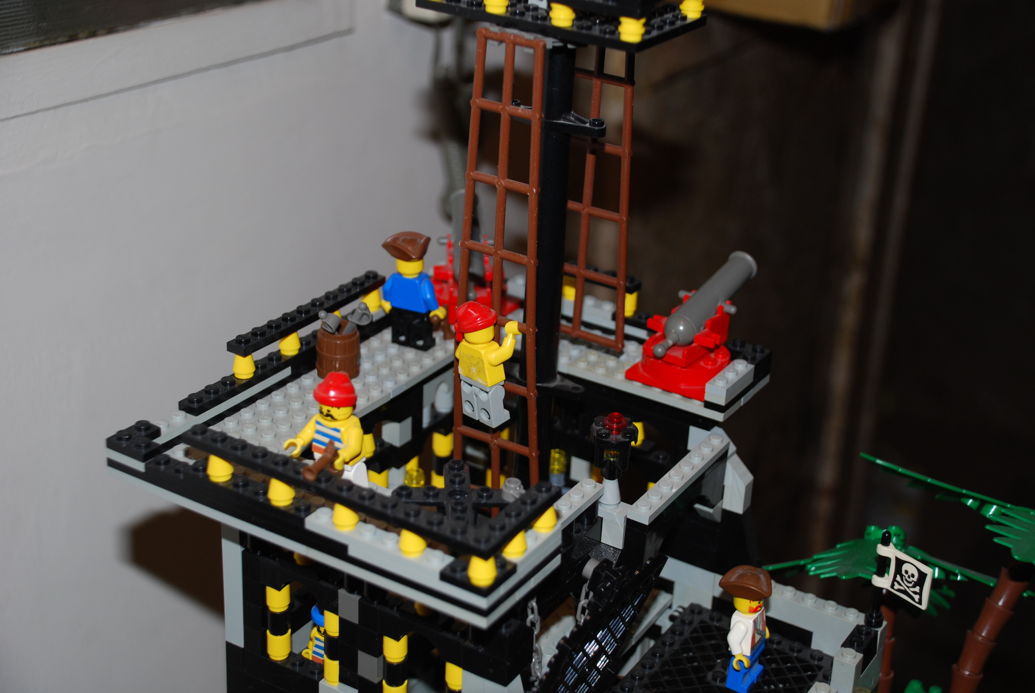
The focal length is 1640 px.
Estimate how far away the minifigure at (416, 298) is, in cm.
60.8
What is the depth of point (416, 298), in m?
0.600
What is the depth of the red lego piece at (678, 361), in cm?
59.0
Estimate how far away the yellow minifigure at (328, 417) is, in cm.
50.5
